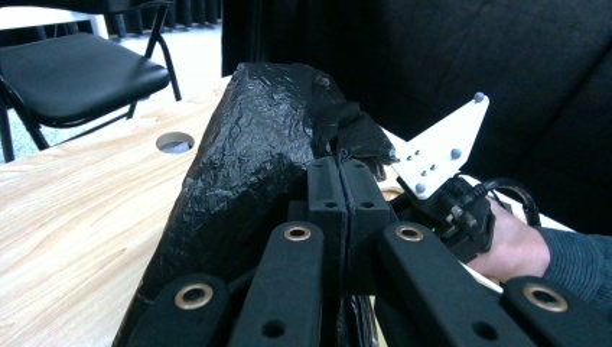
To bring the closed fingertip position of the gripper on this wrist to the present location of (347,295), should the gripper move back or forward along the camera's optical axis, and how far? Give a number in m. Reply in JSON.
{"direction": "back", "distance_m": 0.030}

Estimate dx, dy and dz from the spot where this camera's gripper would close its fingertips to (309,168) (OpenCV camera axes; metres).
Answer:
(-0.008, -0.009, -0.012)

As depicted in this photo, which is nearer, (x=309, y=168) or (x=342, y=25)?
(x=309, y=168)

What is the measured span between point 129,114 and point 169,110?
86.0 centimetres

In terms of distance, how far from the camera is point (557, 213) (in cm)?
114.8

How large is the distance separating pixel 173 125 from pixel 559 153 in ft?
3.965

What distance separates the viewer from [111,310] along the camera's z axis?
26.2 centimetres

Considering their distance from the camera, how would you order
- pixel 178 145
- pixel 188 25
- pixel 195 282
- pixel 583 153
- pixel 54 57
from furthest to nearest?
pixel 188 25 → pixel 583 153 → pixel 54 57 → pixel 178 145 → pixel 195 282

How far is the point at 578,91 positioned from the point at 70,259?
50.80 inches

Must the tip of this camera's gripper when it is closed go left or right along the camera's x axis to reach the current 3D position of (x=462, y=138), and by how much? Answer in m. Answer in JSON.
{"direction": "right", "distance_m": 0.095}

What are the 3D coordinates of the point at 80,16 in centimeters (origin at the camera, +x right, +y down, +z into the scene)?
(-109.3, -76.0, 150.3)

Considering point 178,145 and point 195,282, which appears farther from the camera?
point 178,145

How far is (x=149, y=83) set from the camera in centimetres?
86.3

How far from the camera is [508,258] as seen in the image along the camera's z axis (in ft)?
0.840

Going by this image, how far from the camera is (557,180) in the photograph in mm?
1092

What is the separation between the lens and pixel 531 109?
1.039 meters

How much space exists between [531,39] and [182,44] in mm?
1914

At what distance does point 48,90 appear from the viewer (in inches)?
28.95

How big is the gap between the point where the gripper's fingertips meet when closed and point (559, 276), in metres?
0.258

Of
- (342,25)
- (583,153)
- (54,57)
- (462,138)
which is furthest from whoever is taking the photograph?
(342,25)

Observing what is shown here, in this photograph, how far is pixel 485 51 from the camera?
104.7 cm

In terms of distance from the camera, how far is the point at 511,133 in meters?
1.108

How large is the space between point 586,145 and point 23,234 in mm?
1376

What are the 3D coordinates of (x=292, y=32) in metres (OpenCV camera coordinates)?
(-0.064, -0.653, 1.444)

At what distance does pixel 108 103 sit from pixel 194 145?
498 millimetres

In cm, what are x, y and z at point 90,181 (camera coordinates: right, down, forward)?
(-24.8, 0.9, 35.8)

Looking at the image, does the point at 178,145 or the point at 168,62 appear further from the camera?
the point at 168,62
